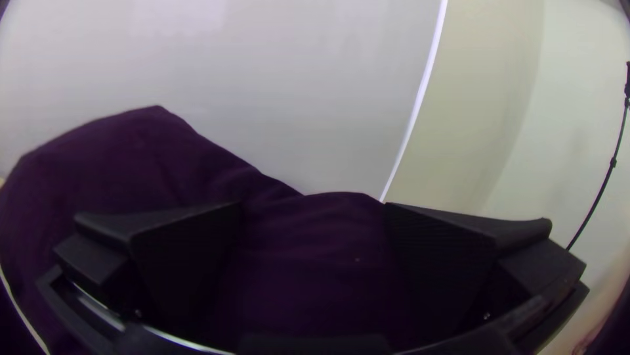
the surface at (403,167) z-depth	599 mm
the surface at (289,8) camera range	328 mm
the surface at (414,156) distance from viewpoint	596 mm
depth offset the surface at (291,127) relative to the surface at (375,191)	-170 mm
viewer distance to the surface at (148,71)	287 mm
